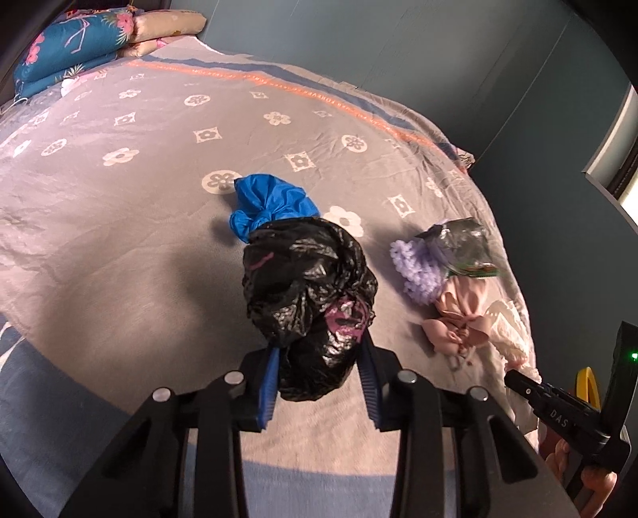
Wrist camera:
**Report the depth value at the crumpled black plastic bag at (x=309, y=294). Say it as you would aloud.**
nine centimetres

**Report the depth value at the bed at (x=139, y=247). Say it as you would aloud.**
fifteen centimetres

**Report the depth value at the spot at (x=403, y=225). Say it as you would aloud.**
thirty centimetres

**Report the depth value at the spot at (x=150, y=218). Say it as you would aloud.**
seventeen centimetres

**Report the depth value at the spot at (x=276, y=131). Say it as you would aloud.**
thirty-two centimetres

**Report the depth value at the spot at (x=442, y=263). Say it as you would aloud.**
twenty-two centimetres

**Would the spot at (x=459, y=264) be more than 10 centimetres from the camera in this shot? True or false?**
true

